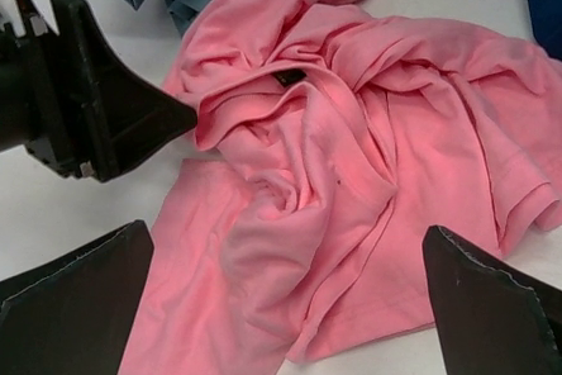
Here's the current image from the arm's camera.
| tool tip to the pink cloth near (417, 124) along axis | 15 cm |
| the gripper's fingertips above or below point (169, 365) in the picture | above |
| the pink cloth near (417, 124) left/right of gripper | right |
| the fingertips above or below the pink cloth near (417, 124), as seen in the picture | below |
